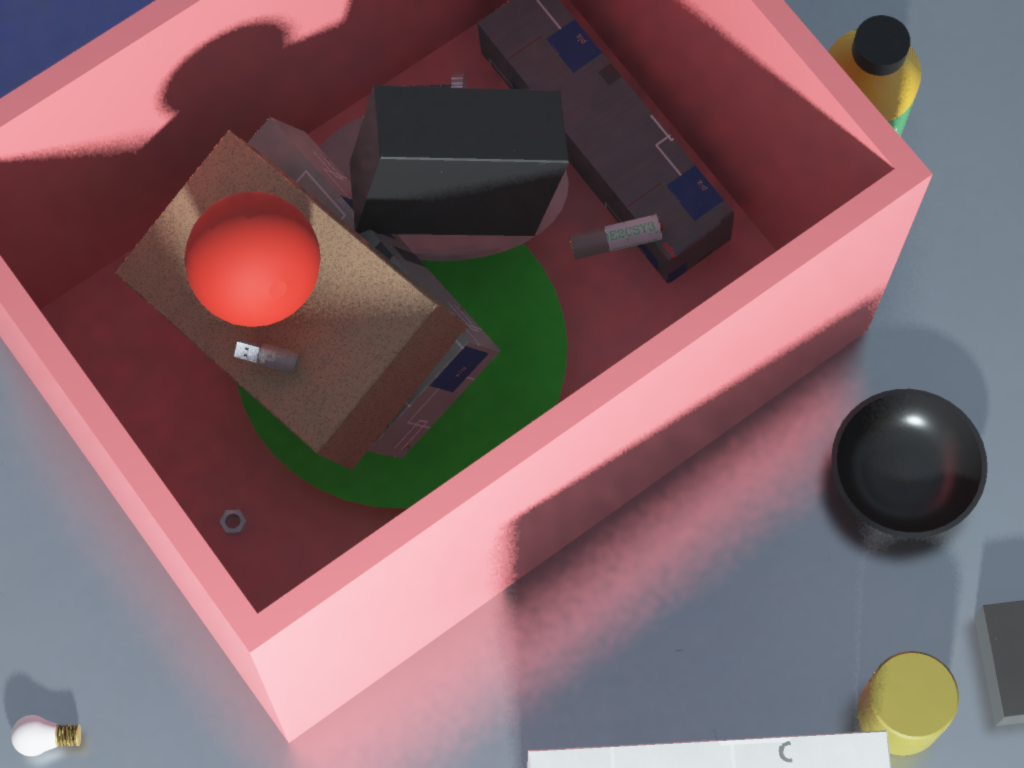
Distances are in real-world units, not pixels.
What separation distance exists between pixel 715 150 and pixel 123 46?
0.362 metres

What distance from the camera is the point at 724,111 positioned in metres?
1.350

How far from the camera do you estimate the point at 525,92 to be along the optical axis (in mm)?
1252

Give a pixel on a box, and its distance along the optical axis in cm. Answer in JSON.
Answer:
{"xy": [334, 335], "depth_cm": 122.8}

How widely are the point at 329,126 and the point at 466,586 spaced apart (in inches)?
12.16

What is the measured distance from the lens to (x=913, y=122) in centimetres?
144.3

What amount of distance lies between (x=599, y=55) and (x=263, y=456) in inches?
11.71

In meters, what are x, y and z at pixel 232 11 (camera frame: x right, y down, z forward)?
(-0.142, -0.189, 1.252)

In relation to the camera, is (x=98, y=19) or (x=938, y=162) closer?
(x=938, y=162)

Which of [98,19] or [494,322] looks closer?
[494,322]

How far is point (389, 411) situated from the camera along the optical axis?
49.21 inches

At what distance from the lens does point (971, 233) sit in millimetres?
1421

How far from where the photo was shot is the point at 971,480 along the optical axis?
1356 mm

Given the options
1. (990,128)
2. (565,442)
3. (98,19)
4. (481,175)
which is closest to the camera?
(565,442)

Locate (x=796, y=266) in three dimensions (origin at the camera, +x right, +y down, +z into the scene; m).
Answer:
(0.136, -0.056, 1.177)

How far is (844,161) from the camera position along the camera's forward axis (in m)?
1.244

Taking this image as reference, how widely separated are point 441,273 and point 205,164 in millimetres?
183

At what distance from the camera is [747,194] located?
1.398 meters
